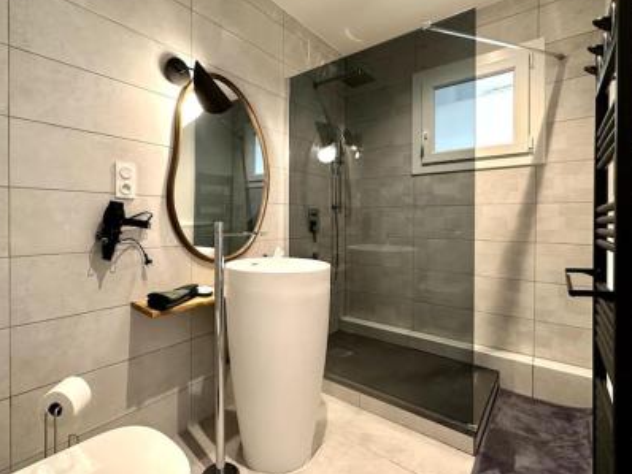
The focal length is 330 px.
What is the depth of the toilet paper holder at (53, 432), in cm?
117.2
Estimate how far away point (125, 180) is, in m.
1.355
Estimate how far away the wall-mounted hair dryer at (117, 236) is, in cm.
128.3
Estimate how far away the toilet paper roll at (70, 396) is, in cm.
99.5
